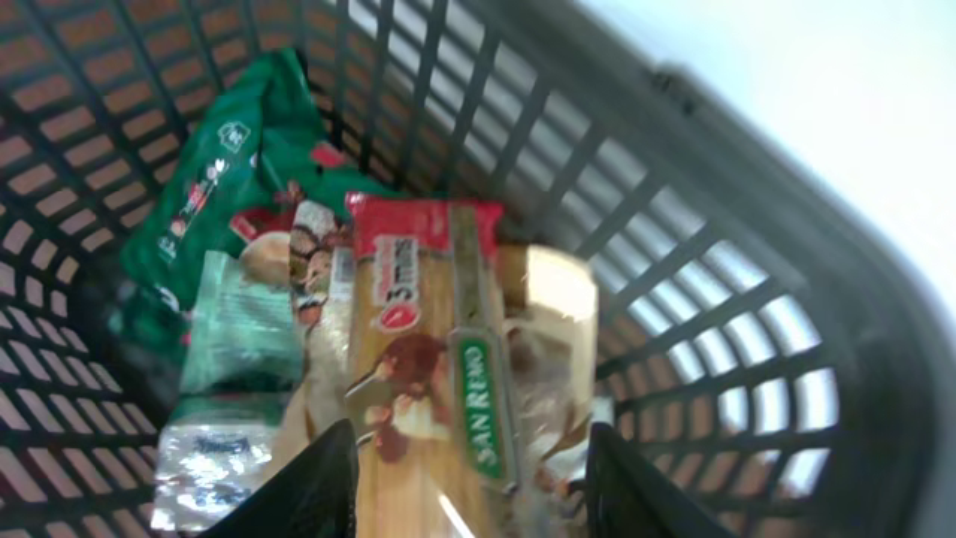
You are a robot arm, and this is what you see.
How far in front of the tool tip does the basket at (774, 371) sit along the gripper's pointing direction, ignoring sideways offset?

About 11.7cm along the axis.

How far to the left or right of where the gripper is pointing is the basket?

Just about 14.3cm right.

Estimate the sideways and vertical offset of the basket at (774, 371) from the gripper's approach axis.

It's 14.3cm right and 6.9cm down in the gripper's frame.

